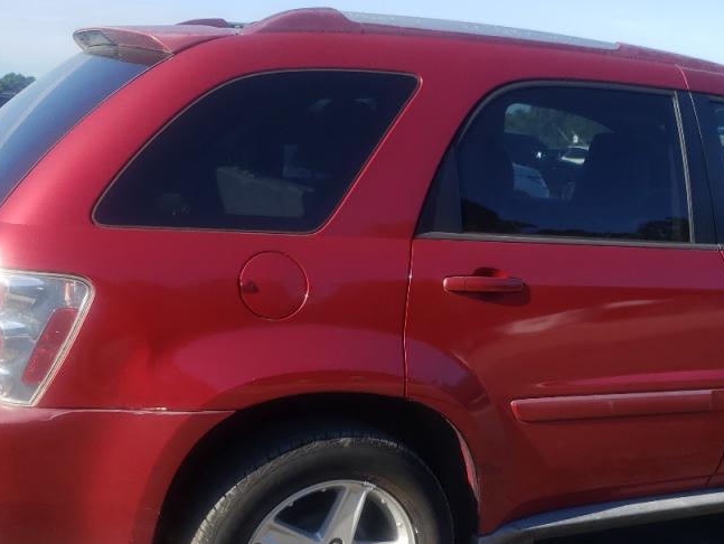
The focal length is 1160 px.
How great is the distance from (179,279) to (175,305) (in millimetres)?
66

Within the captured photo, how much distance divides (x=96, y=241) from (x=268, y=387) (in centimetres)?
56

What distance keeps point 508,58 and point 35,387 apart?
1.66 meters

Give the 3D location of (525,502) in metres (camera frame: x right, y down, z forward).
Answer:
(0.50, 0.70, 3.48)

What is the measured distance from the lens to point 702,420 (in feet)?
12.0

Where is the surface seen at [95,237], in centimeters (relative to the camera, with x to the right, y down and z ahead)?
(-65, -8, 298)

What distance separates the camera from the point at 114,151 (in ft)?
10.1

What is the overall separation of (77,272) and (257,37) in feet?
2.79

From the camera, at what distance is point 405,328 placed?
10.4ft

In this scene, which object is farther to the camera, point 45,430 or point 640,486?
point 640,486

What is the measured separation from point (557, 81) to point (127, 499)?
1780 millimetres

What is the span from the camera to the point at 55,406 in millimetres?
2941

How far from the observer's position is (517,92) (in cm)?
351

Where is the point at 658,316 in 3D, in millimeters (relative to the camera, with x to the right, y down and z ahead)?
(916, 134, 3532)

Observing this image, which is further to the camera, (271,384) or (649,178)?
(649,178)

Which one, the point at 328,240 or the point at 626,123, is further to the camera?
the point at 626,123

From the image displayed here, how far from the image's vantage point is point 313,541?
3201mm

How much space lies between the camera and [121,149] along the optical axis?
10.1 feet

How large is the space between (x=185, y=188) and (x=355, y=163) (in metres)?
0.47

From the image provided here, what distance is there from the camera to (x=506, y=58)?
3.54 meters

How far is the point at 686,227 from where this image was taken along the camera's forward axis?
3.69m
